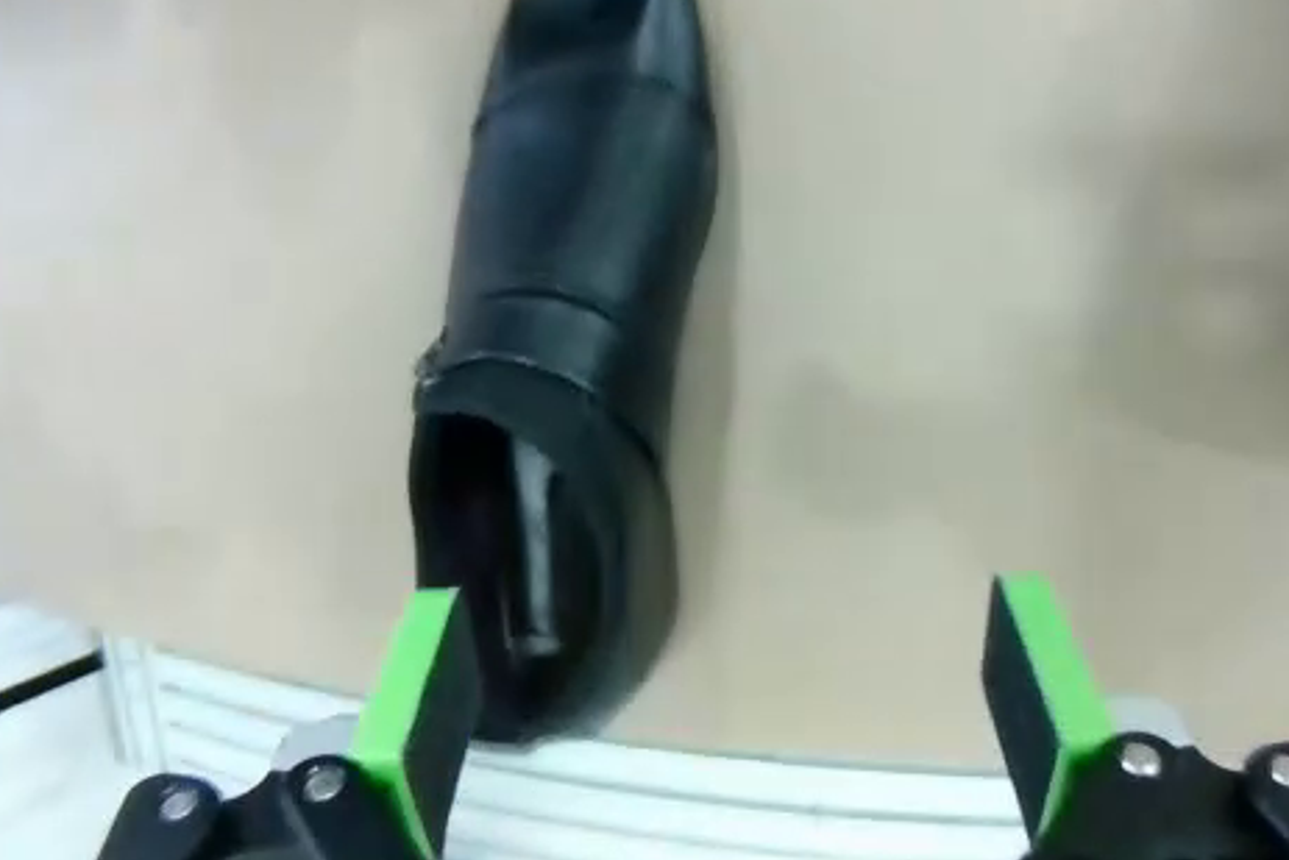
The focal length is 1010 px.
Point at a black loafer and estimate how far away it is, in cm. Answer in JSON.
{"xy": [588, 198], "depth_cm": 28.9}
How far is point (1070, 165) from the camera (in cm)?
30.8
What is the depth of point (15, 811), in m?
0.686
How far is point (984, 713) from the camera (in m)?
0.334
